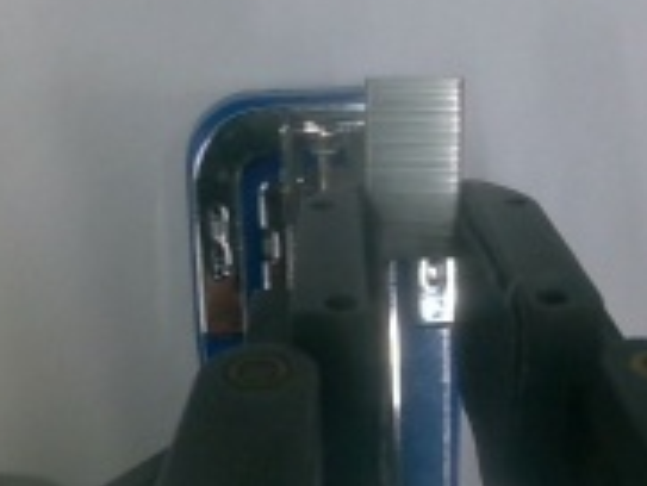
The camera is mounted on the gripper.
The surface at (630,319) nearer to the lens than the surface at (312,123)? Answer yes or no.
no

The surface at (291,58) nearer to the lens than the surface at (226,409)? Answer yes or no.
no

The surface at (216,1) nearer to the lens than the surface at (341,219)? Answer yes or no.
no

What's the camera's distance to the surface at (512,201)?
Roughly 0.095 m.

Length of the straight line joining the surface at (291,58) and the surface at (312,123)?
Somewhere around 0.023 m.

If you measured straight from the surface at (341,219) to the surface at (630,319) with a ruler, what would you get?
I get 0.108 m.

